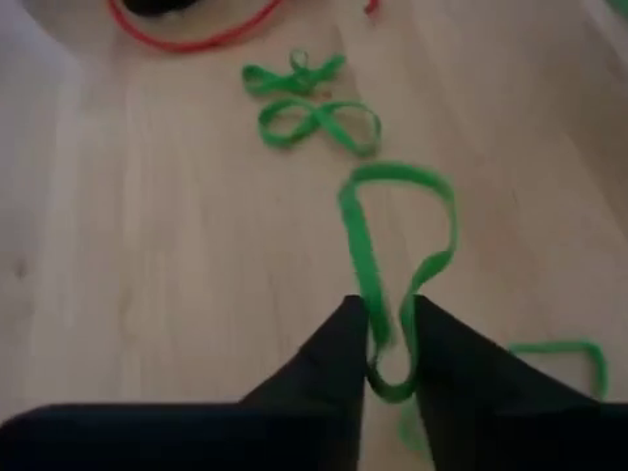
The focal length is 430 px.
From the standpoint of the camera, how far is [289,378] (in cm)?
6.5

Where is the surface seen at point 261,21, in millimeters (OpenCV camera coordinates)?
(-31, -129, 260)

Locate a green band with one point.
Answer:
(381, 283)

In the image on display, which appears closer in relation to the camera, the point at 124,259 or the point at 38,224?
the point at 124,259

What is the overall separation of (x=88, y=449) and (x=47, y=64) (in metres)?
0.32

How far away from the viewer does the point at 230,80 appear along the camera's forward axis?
24.4cm

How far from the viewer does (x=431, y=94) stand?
8.28 inches

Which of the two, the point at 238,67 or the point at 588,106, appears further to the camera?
the point at 238,67

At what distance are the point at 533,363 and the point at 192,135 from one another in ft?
0.64

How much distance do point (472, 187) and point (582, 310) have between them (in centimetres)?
6.7

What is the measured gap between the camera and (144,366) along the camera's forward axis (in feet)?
0.59

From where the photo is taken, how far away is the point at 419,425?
0.483 ft

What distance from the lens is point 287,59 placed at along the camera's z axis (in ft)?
0.79

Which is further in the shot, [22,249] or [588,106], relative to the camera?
[22,249]

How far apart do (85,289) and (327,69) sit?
0.532 feet

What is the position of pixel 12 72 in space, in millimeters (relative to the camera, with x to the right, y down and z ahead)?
(-192, -104, 288)

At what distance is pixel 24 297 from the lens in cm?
21.0

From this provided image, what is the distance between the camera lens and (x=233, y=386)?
0.17 meters
